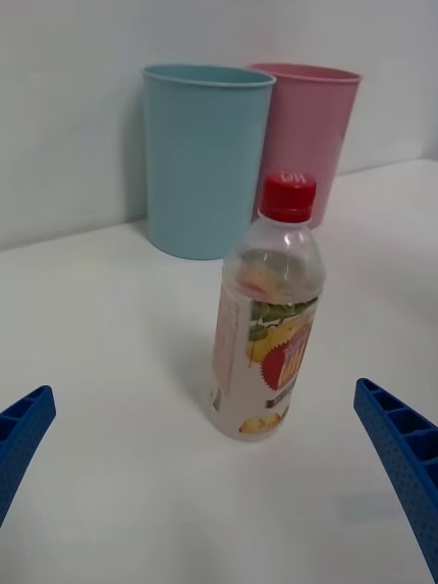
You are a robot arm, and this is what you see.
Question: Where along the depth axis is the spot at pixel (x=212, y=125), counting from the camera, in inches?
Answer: The spot at pixel (x=212, y=125) sits about 17.3 inches away.

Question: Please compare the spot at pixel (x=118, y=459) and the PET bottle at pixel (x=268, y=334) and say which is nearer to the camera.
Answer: The PET bottle at pixel (x=268, y=334) is nearer the lens.

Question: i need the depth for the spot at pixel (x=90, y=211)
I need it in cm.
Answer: 57.3 centimetres from the camera.

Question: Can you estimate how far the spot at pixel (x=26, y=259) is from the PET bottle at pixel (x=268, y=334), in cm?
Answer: That's roughly 38.8 centimetres.

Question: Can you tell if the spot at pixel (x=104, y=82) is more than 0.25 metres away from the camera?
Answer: Yes.

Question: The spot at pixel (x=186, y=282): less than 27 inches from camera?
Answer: Yes.

